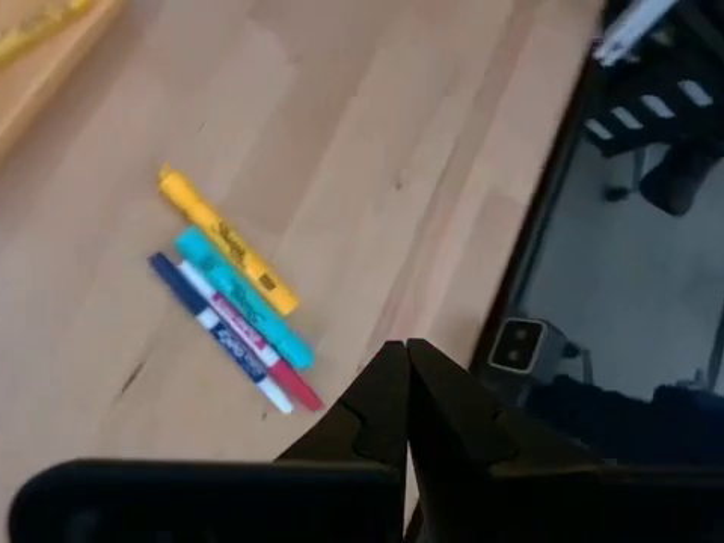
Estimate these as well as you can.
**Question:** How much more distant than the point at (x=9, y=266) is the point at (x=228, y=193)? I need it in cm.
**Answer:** It's 5.9 centimetres deeper.

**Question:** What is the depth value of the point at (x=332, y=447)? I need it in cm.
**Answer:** Roughly 6.0 centimetres from the viewpoint.

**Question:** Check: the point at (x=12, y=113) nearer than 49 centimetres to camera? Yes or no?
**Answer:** yes

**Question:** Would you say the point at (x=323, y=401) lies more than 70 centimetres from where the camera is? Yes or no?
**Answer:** no

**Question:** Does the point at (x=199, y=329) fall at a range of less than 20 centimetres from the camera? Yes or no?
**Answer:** no

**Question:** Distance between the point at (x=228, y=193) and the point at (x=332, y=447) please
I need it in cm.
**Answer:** roughly 29.3 centimetres

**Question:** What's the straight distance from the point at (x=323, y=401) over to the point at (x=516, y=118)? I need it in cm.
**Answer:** Approximately 30.6 centimetres.

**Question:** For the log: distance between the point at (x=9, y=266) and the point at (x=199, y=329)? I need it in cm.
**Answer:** Around 11.3 centimetres.

